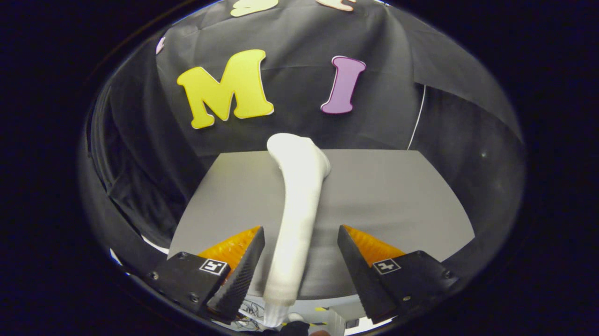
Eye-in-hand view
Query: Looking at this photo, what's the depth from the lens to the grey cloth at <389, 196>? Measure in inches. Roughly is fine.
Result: roughly 9 in
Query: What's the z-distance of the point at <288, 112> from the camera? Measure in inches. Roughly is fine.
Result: roughly 21 in
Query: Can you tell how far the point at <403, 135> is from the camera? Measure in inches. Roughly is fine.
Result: roughly 25 in
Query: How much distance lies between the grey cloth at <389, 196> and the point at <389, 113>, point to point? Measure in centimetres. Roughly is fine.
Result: roughly 55 cm
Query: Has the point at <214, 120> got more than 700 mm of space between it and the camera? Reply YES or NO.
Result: NO
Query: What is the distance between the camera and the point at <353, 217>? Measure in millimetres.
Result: roughly 206 mm
